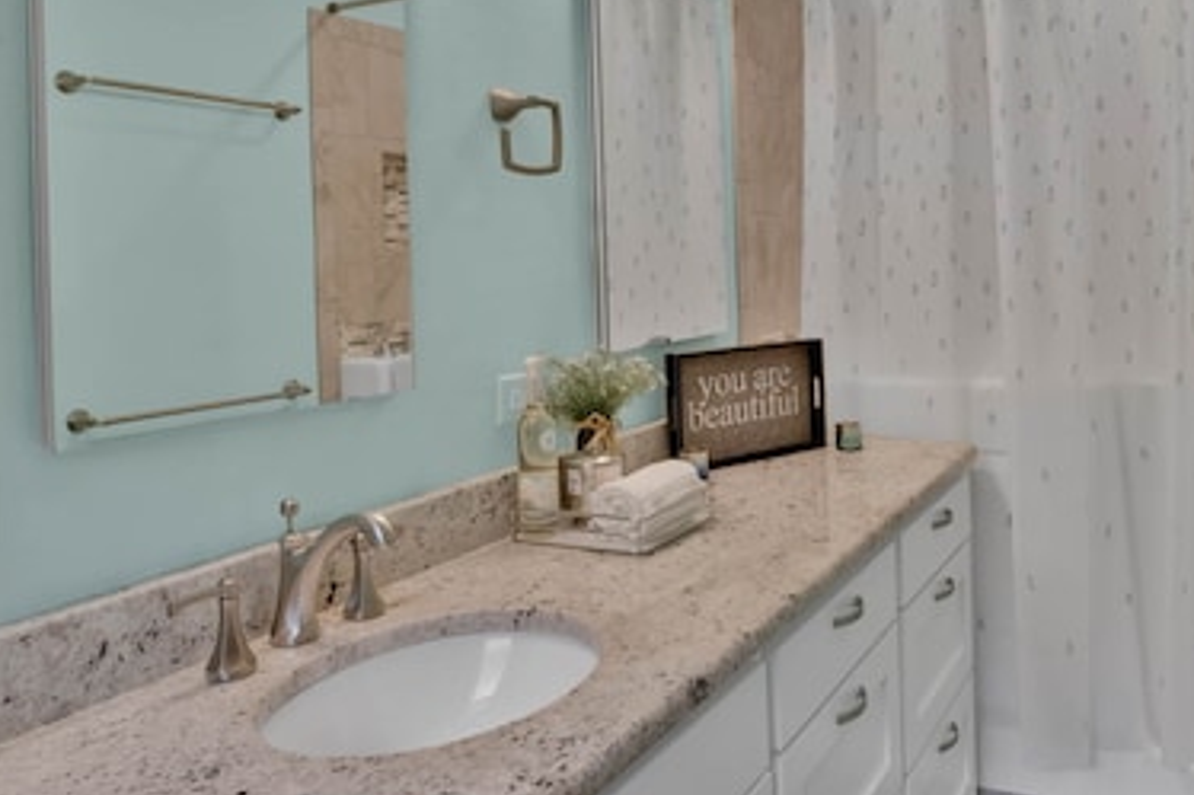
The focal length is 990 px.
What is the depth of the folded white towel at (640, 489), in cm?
159.5
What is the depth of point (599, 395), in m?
1.756
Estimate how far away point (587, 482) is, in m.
1.666
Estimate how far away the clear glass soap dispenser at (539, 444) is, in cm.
166.3
